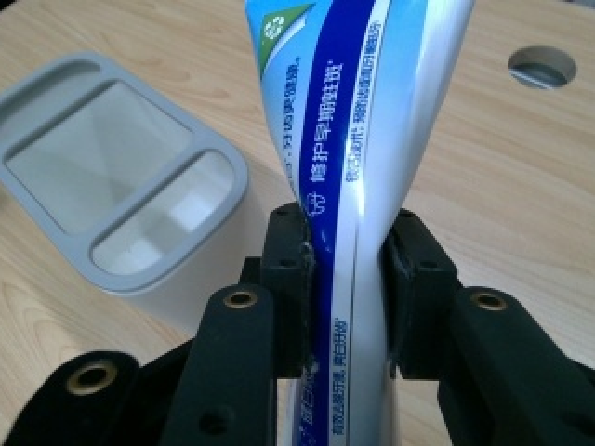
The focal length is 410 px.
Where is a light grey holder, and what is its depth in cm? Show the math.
Position in the image: (123, 175)
Edge pixels: (62, 251), (178, 108)
Span in the image = √((178 - 62)² + (251 - 108)²) = 184 px
Actual span ≈ 7.9 cm
Distance from the camera = focal length · actual span / span in the image = 410 · 7.9 / 184 = 17.6 cm
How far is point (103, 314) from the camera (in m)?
0.264
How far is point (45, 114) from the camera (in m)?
0.198
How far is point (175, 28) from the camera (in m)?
0.401
